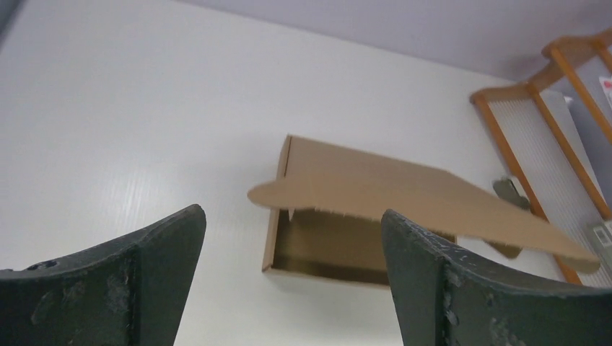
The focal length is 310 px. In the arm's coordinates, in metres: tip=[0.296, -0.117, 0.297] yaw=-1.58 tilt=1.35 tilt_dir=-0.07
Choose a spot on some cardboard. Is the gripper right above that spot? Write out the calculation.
Cardboard: pixel (338, 184)
Where the gripper would land: (238, 281)
Offset right in the image: about 0.061 m
Offset up in the image: about 0.062 m
Image right, in the arm's axes = (cos(yaw), sin(yaw)) = (cos(-1.58), sin(-1.58)) = (-0.009, -1.000)
Image up, in the arm's axes = (-sin(yaw), cos(yaw)) = (1.000, -0.009)
Move = offset right * image right + offset up * image up = 0.061 * (-0.009, -1.000) + 0.062 * (1.000, -0.009) = (0.061, -0.062) m
Target = tip + move = (0.296, -0.117) + (0.061, -0.062) = (0.357, -0.179) m
Distance to move = sqrt(0.061^2 + (-0.062)^2) = 0.087 m
Lined up (within 0.02 m)? 0.087 >= 0.02, so no
